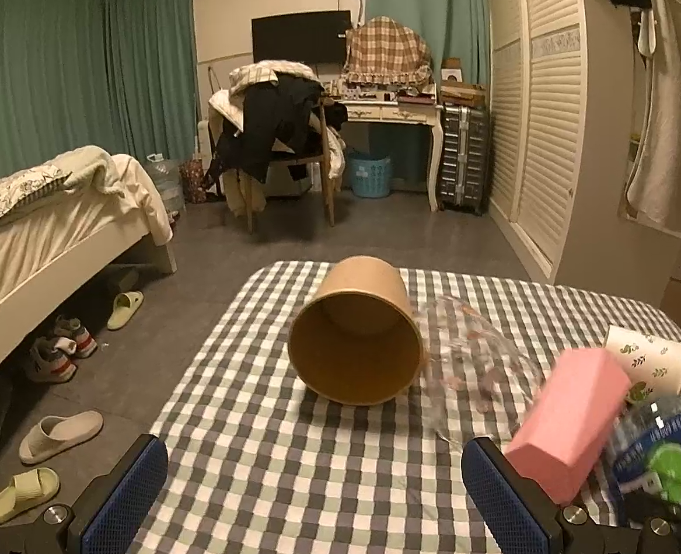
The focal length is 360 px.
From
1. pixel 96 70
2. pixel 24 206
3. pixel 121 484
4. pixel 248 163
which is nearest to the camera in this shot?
pixel 121 484

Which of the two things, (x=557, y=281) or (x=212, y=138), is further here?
(x=212, y=138)

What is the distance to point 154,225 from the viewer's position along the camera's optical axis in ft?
4.32

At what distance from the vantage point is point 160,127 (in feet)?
9.03

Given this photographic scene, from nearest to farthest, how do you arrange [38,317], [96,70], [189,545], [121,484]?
1. [121,484]
2. [189,545]
3. [38,317]
4. [96,70]

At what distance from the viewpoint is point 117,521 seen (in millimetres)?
57

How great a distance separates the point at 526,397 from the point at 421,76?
237.6cm

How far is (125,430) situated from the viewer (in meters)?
0.75

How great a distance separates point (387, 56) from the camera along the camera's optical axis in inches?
81.70

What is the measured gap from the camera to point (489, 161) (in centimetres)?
228.2

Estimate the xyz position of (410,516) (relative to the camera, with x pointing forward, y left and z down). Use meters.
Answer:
(0.157, -0.040, 0.125)

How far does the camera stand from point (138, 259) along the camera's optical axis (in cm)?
148.7

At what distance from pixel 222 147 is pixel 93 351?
3.670ft

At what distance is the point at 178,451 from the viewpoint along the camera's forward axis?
189mm

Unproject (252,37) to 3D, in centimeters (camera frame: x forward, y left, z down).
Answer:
(224.3, 61.0, -186.3)

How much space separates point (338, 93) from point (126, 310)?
1839mm

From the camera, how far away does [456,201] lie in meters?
2.19

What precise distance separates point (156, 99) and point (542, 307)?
3361mm

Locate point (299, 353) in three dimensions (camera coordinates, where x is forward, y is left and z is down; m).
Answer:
(0.231, 0.027, 0.050)

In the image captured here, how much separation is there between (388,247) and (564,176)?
0.89 metres

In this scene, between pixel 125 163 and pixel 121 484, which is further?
pixel 125 163

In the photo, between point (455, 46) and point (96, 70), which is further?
point (96, 70)

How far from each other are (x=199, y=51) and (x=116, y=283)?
217.9cm
